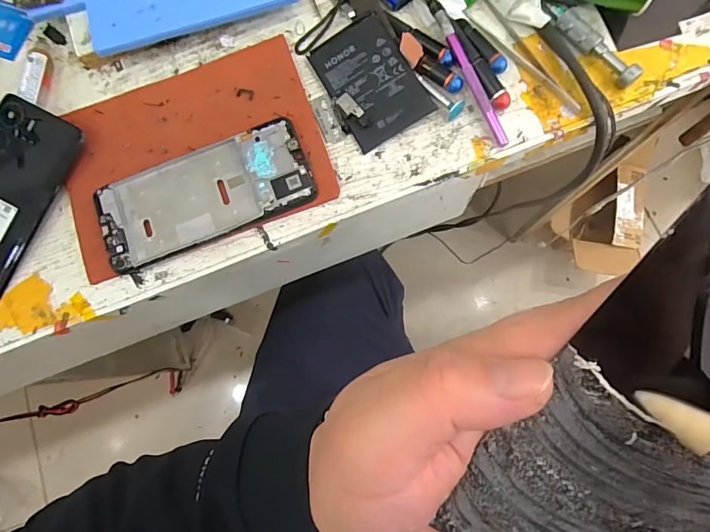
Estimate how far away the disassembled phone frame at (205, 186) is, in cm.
33.0
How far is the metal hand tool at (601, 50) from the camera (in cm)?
32.6
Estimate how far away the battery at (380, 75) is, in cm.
33.6
